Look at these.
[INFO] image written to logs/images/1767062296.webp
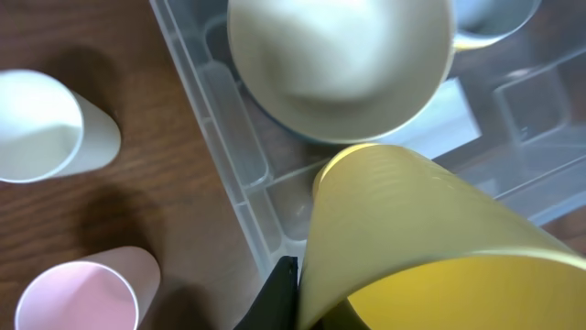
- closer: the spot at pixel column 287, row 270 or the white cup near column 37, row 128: The spot at pixel column 287, row 270.
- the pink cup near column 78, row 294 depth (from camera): 0.251 meters.
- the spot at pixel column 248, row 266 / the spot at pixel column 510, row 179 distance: 0.304 meters.
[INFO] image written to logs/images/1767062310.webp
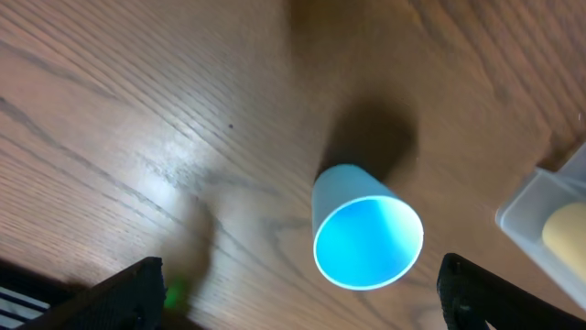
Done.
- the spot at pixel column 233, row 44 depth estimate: 0.229 meters.
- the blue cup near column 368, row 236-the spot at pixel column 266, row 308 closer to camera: The blue cup near column 368, row 236.
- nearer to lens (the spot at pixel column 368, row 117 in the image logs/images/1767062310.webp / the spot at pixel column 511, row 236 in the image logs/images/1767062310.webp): The spot at pixel column 368, row 117 in the image logs/images/1767062310.webp.
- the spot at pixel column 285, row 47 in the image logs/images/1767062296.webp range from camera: 0.277 meters.
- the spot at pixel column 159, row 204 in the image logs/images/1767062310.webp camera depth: 0.272 meters.
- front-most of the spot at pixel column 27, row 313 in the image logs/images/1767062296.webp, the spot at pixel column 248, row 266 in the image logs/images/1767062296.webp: The spot at pixel column 27, row 313 in the image logs/images/1767062296.webp.
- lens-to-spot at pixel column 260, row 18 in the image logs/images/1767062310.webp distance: 0.224 meters.
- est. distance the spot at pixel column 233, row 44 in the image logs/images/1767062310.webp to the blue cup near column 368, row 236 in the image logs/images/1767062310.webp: 0.190 meters.
